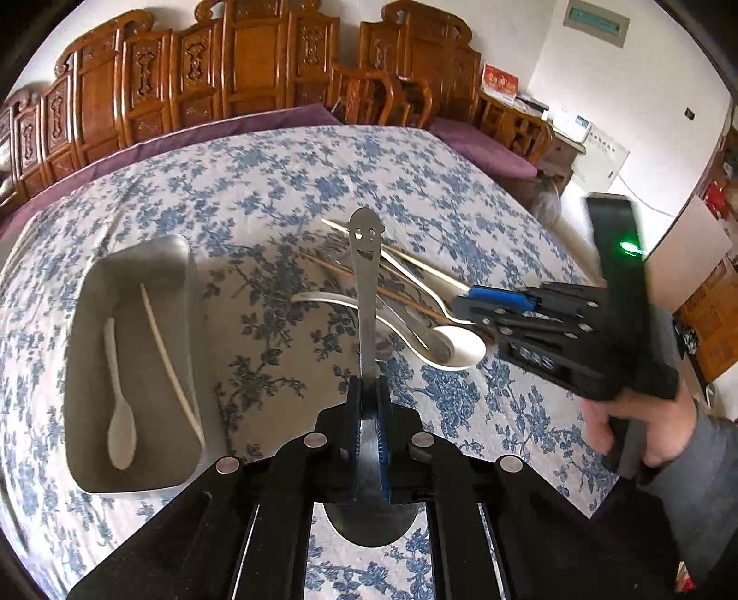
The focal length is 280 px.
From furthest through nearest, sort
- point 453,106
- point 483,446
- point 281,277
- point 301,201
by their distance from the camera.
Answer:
point 453,106 > point 301,201 > point 281,277 > point 483,446

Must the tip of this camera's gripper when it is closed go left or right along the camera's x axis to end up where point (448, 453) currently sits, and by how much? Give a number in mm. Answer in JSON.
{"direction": "right", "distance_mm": 23}

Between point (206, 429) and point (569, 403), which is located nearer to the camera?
point (206, 429)

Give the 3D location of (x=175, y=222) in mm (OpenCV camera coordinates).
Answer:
(-251, -119, 291)

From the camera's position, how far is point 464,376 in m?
0.238

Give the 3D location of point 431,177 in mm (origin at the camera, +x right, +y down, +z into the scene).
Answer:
(111, -242, 454)

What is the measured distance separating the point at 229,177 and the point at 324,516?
1.469 ft

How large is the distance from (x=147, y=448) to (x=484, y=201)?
0.560m

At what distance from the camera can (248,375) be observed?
0.677 ft

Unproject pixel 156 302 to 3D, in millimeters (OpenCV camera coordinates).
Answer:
(-206, -11, 219)

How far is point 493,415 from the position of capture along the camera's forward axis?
220 mm

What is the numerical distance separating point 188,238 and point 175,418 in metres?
0.211

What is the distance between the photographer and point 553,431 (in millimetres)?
216

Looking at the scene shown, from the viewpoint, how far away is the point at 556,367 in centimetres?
12.9

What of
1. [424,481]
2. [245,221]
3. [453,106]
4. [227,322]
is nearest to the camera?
[424,481]

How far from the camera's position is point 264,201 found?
1.107ft

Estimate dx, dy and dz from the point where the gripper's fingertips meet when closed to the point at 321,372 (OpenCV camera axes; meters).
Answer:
(-0.037, 0.011, 0.089)

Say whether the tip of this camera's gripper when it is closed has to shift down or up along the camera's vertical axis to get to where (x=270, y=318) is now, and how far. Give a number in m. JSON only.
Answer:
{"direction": "up", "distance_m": 0.031}

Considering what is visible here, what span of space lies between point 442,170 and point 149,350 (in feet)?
1.781

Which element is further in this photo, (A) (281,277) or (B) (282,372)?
(A) (281,277)

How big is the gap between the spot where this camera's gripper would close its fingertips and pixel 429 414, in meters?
0.106

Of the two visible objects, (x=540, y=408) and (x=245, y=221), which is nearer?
(x=540, y=408)

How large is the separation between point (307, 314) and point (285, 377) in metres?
0.063

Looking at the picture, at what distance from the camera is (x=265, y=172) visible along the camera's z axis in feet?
1.255

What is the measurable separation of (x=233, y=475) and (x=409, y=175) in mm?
482

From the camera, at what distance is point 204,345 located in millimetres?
200

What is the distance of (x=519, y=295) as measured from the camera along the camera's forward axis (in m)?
0.203
